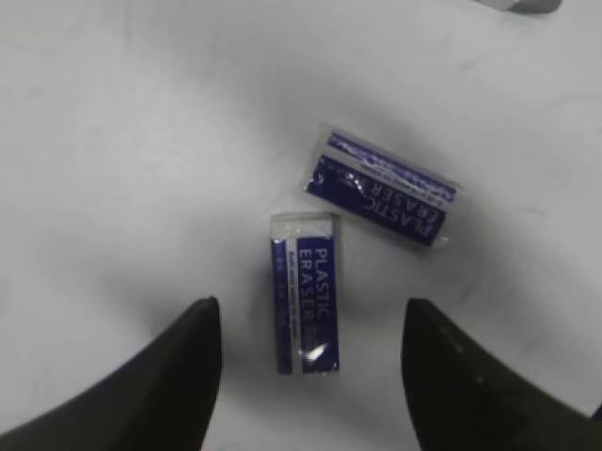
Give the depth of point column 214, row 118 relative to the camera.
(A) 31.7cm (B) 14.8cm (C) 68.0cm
(B)
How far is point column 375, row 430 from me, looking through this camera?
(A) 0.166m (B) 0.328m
(A)
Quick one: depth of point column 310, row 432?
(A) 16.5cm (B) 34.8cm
(A)
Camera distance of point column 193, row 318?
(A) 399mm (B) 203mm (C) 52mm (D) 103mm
(D)
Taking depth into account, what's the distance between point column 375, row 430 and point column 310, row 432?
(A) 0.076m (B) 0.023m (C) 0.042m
(B)
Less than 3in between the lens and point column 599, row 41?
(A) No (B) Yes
(A)
